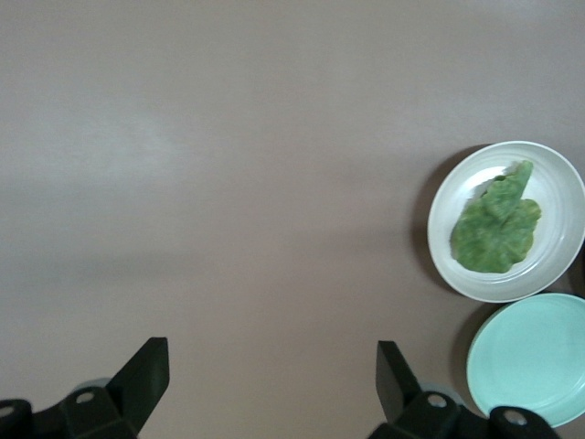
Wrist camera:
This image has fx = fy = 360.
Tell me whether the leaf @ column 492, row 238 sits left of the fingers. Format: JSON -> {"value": false}
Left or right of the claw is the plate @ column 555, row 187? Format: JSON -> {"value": "right"}
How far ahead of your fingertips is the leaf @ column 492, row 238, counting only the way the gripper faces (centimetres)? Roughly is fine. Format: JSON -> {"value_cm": 27}
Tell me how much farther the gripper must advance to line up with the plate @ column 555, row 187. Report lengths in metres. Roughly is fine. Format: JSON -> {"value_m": 0.28}
